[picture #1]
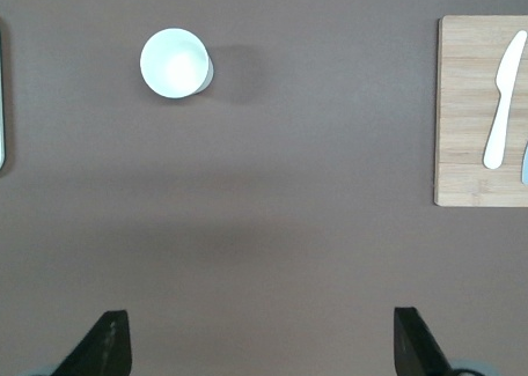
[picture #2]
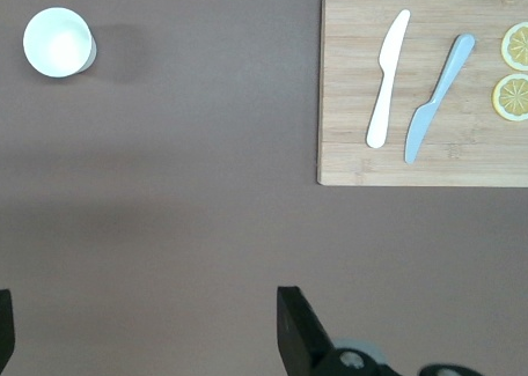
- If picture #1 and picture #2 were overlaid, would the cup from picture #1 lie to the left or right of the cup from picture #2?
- right
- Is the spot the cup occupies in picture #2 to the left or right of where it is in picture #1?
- left
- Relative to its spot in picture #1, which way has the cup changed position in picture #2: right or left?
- left
